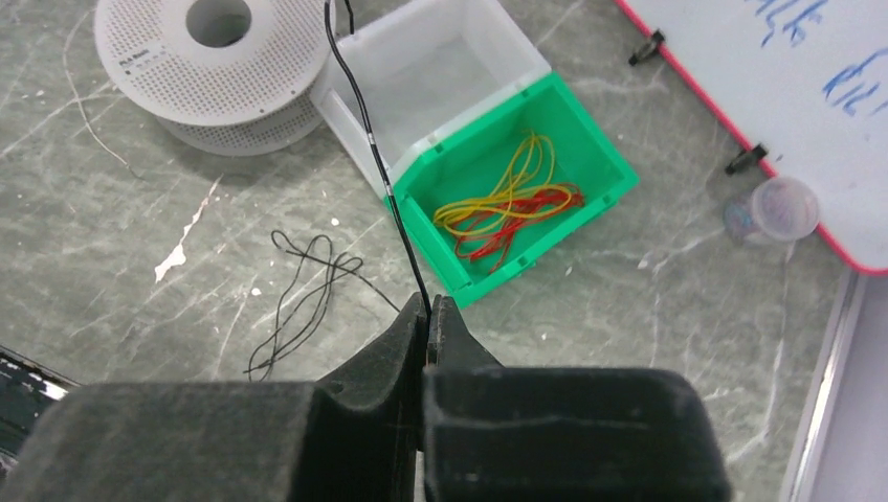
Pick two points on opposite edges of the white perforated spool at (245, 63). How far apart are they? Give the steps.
True size ≈ 17.9 cm
Edge pixels: (103, 63), (323, 63)
Size in the image = 323 − 103 = 220 px
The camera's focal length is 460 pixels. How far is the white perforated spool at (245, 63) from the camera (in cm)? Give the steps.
Distance = focal length × true size ÷ size in the image = 460 × 17.9 ÷ 220 = 37.4 cm
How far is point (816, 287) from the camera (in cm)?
45.6
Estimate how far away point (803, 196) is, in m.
0.413
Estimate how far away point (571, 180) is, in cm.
44.6
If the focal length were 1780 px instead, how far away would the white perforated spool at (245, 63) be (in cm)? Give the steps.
Distance = focal length × true size ÷ size in the image = 1780 × 17.9 ÷ 220 = 144.8 cm
